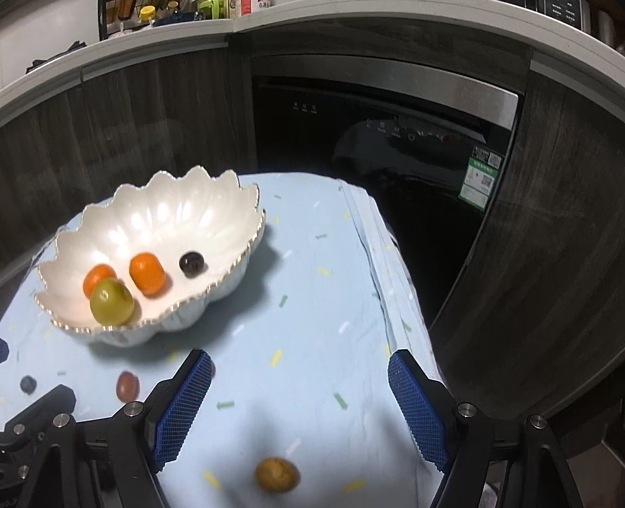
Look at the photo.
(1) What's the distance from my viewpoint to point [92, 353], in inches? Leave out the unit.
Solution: 8.1
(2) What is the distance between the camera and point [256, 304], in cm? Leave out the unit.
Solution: 26.5
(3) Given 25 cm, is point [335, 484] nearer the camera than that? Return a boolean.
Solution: True
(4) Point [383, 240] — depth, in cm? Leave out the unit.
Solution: 33.5
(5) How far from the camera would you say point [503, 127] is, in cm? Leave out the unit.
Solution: 26.0
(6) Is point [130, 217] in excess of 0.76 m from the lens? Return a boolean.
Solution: False
